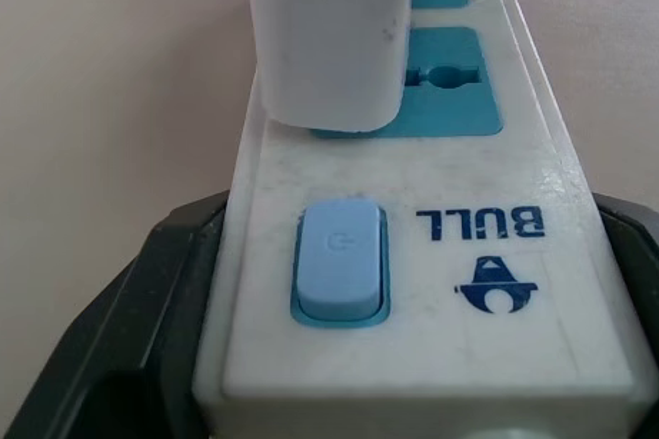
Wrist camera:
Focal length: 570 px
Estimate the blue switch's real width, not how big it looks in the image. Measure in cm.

1.2

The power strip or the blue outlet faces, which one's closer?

power strip

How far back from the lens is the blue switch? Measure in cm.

7.4

